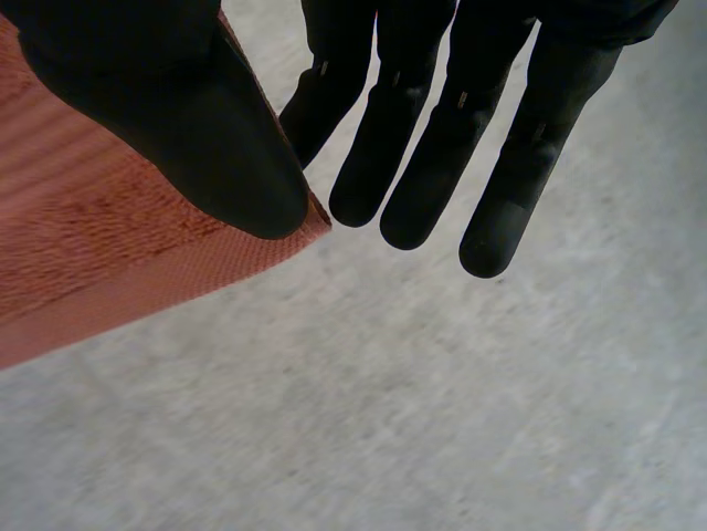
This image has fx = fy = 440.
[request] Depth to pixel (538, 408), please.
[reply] 74.4 centimetres
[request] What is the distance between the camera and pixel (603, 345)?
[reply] 80.9 centimetres
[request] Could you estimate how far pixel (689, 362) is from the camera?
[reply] 89.8 centimetres
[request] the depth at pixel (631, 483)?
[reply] 82.7 centimetres
